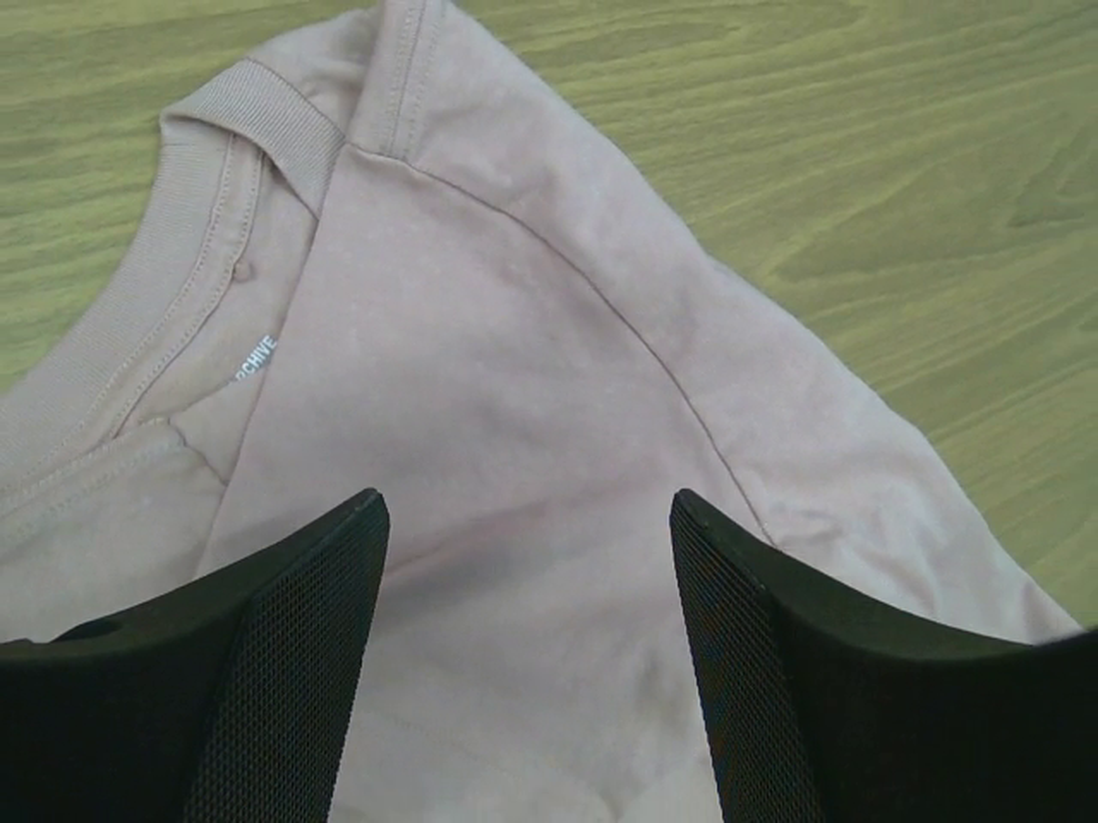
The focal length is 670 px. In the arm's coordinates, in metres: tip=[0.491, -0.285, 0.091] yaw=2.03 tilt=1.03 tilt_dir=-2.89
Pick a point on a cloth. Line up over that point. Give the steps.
Cloth: pixel (398, 282)
Where the gripper would land: (462, 503)
Offset right in the image ≈ -0.023 m
Offset up in the image ≈ 0.069 m
Image right, in the arm's axes = (cos(yaw), sin(yaw)) = (cos(2.03), sin(2.03)) = (-0.443, 0.896)
Image up, in the arm's axes = (-sin(yaw), cos(yaw)) = (-0.896, -0.443)
Move = offset right × image right + offset up × image up = -0.023 × (-0.443, 0.896) + 0.069 × (-0.896, -0.443) = (-0.052, -0.051) m
New position = tip + move = (0.491, -0.285) + (-0.052, -0.051) = (0.439, -0.336) m
Length of the move = √((-0.052)² + (-0.051)²) = 0.073 m
Lined up to begin with (within 0.02 m)? 0.073 ≥ 0.02, so no
